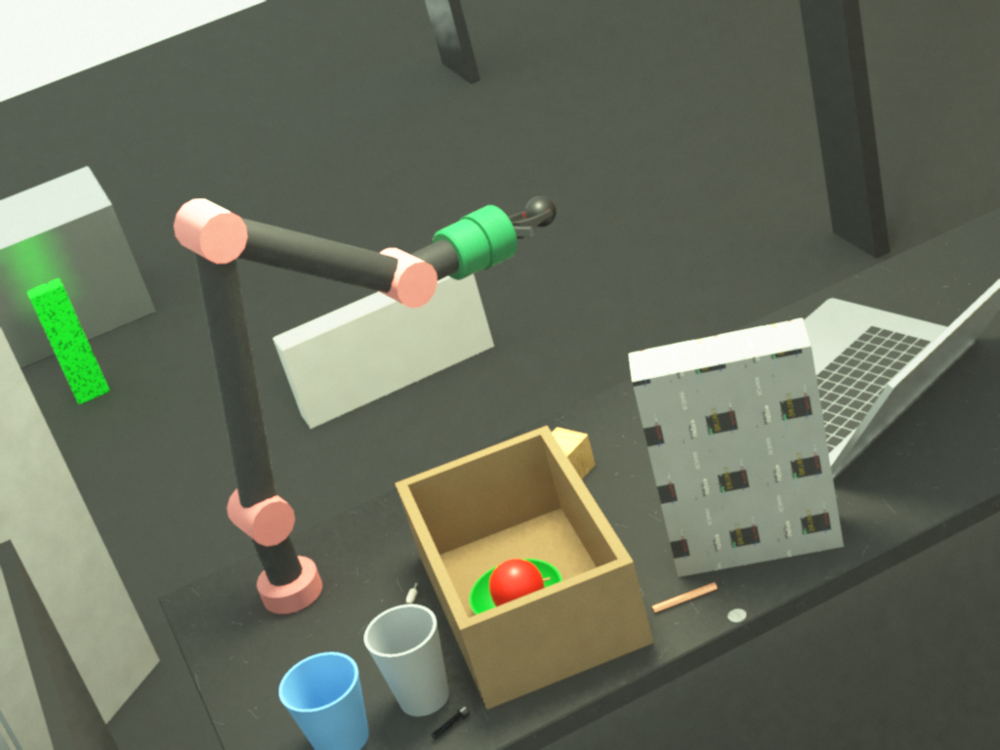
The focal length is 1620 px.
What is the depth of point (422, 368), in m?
3.573
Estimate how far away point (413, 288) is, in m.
1.945
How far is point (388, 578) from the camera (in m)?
2.018
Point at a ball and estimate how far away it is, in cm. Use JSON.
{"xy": [540, 208], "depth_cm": 206.3}
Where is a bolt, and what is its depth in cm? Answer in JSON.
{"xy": [451, 722], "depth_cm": 177.1}
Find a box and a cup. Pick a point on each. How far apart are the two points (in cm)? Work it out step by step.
Box: at (738, 446), depth ≈ 178.9 cm
Cup: at (321, 689), depth ≈ 180.5 cm
Gap in the image plane ≈ 53.6 cm
Depth gap = 180.5 - 178.9 = 1.6 cm
Distance = sqrt(gap in the image plane^2 + depth gap^2) = sqrt(53.6^2 + 1.6^2) = 53.6 cm
